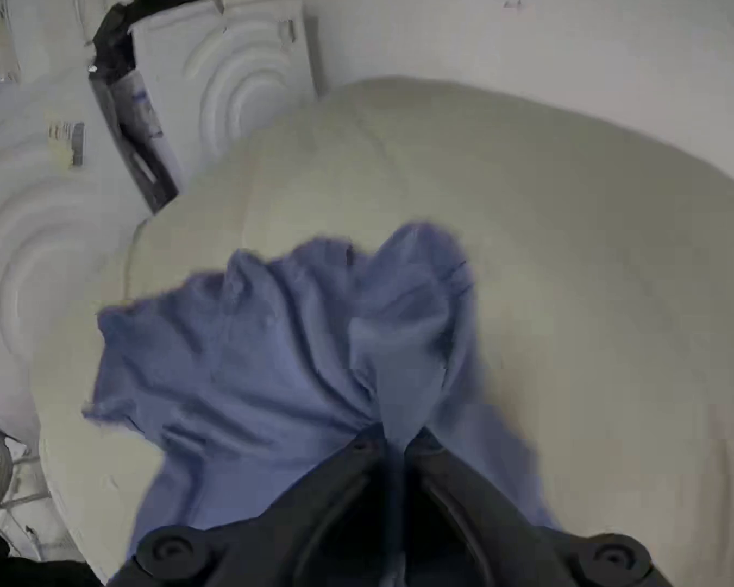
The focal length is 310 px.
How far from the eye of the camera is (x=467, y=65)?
2.292 ft

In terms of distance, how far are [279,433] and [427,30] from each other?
39.45 inches

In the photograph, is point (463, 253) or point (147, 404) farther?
point (463, 253)

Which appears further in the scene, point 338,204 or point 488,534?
point 338,204

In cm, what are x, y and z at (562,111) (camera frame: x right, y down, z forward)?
(48.9, -47.8, 59.4)

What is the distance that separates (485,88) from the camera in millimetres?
721

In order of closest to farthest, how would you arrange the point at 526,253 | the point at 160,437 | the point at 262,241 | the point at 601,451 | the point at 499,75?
the point at 601,451
the point at 160,437
the point at 526,253
the point at 262,241
the point at 499,75

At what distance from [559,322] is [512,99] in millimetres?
729

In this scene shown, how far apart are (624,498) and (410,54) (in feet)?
3.500

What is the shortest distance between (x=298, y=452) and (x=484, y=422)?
11.9cm

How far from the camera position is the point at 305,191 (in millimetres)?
377

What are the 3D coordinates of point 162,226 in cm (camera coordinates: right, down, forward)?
(-31.3, -10.2, 40.0)

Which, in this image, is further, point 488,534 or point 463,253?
point 463,253

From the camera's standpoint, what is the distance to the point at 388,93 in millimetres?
676

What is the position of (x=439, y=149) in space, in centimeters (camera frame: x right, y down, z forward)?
(10.5, -21.6, 41.9)

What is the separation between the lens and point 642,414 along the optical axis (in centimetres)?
15.3

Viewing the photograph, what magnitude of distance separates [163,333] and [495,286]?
299 millimetres

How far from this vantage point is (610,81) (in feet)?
1.688

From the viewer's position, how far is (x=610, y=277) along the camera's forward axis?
0.764 feet

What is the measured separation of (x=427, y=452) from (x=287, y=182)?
399 mm

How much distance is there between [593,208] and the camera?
300mm

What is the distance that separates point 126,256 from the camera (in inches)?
14.77

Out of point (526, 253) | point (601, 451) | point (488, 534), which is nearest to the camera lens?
point (488, 534)
